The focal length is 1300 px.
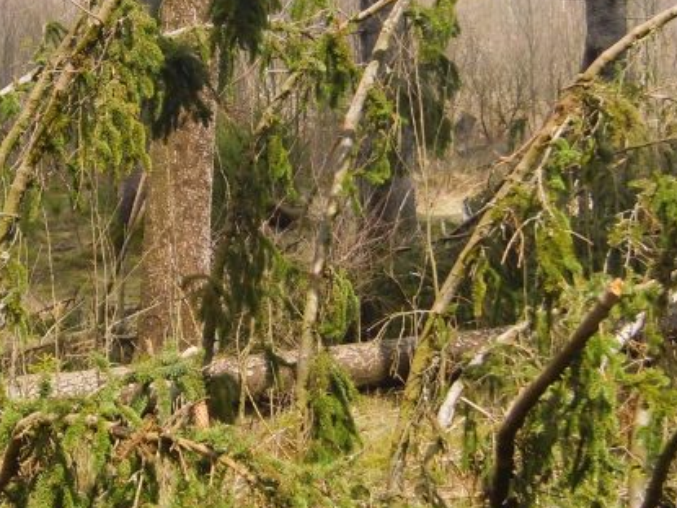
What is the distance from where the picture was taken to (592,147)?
4600 millimetres

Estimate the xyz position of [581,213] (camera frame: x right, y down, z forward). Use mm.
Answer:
(1096, -185, 5925)

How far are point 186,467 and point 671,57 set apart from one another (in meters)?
12.3

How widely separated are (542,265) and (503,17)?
526 inches

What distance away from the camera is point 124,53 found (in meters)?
4.48

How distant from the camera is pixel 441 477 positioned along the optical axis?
476 cm

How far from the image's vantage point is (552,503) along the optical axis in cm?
458

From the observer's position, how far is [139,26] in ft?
14.7

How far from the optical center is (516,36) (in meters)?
17.0

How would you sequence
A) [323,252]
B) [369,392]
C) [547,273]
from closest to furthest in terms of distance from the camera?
[547,273], [323,252], [369,392]

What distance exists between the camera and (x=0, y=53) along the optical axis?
1450 centimetres

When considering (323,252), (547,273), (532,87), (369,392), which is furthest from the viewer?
(532,87)

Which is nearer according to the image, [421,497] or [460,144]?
[421,497]

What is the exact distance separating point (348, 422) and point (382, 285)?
20.0 feet

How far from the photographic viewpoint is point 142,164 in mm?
4638

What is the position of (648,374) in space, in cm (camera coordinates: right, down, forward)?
(84, 33, 356)

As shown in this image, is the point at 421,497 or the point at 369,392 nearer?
the point at 421,497

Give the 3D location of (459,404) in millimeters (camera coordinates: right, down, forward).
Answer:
(474, 592, 5157)

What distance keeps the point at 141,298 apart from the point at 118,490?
6.28 meters

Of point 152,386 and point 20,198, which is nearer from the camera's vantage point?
point 152,386

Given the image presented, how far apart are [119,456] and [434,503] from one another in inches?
58.2

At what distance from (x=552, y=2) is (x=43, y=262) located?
8.20 meters

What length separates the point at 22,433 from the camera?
3.30 meters
